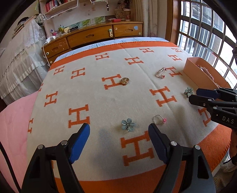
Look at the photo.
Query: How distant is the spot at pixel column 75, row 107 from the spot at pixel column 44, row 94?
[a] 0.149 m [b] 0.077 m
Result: [a]
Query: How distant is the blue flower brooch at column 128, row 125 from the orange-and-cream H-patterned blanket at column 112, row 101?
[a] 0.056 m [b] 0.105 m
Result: [a]
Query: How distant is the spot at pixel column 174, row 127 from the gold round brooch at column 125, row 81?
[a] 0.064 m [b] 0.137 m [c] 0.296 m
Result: [b]
